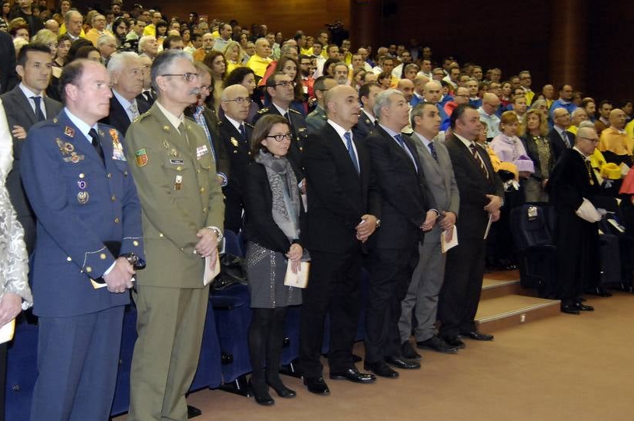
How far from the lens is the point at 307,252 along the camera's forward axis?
14.1 ft

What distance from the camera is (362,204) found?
4.59 meters

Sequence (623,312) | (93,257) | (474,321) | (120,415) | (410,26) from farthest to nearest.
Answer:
1. (410,26)
2. (623,312)
3. (474,321)
4. (120,415)
5. (93,257)

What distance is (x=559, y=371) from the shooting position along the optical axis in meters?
4.98

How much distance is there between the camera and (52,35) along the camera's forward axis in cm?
610

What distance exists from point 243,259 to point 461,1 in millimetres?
13636

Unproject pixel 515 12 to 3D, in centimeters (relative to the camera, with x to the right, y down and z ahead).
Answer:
(371, -373, 1587)

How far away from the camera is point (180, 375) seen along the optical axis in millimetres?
3459

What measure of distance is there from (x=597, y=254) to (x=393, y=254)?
125 inches

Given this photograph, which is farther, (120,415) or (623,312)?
(623,312)

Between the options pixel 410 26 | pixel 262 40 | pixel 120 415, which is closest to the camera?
pixel 120 415

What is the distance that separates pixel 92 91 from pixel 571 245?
501 centimetres

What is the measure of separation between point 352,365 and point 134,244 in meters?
1.97

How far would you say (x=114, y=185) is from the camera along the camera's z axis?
3.02m

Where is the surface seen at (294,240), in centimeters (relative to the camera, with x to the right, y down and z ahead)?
(-12, 15, 421)

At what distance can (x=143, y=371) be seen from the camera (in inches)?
130

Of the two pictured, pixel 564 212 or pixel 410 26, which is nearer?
pixel 564 212

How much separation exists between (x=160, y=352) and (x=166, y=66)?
118cm

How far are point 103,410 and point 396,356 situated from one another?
7.82ft

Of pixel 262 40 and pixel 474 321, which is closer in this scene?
pixel 474 321

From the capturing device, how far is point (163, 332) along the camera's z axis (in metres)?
3.31

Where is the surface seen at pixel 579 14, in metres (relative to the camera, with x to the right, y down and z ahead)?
(4.56, -3.42, 14.83)

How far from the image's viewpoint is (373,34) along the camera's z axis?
698 inches
